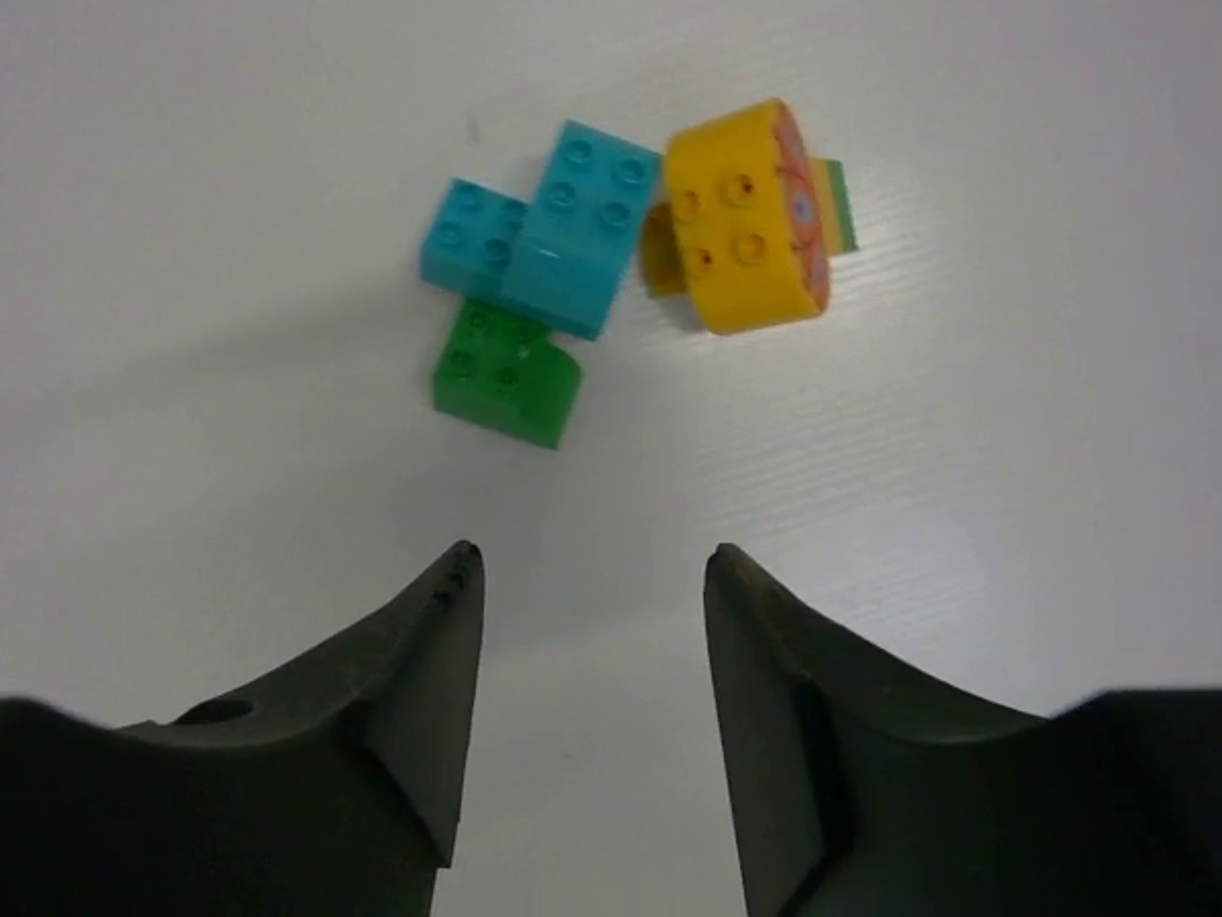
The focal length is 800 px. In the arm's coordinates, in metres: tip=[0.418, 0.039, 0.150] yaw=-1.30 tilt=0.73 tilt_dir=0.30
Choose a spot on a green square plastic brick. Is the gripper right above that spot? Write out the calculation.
Green square plastic brick: at (501, 377)
Going straight down, the gripper lands at: (609, 449)
Offset right in the image ≈ -0.035 m
Offset up in the image ≈ 0.028 m
Image right, in the arm's axes = (cos(yaw), sin(yaw)) = (cos(-1.30), sin(-1.30)) = (0.267, -0.964)
Image up, in the arm's axes = (-sin(yaw), cos(yaw)) = (0.964, 0.267)
Move = offset right × image right + offset up × image up = -0.035 × (0.267, -0.964) + 0.028 × (0.964, 0.267) = (0.018, 0.041) m
New position = tip + move = (0.418, 0.039) + (0.018, 0.041) = (0.436, 0.080) m
Distance to move = √(0.018² + 0.041²) = 0.045 m
Lined up (within 0.02 m)? 0.045 ≥ 0.02, so no
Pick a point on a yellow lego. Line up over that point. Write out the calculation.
Yellow lego: at (745, 200)
Going straight down, the gripper lands at: (609, 449)
Offset right in the image ≈ 0.039 m
Offset up in the image ≈ 0.077 m
Image right, in the arm's axes = (cos(yaw), sin(yaw)) = (cos(-1.30), sin(-1.30)) = (0.267, -0.964)
Image up, in the arm's axes = (-sin(yaw), cos(yaw)) = (0.964, 0.267)
Move = offset right × image right + offset up × image up = 0.039 × (0.267, -0.964) + 0.077 × (0.964, 0.267) = (0.085, -0.017) m
New position = tip + move = (0.418, 0.039) + (0.085, -0.017) = (0.503, 0.022) m
Distance to move = √(0.085² + (-0.017)²) = 0.087 m
Lined up already (within 0.02 m)? 0.087 ≥ 0.02, so no
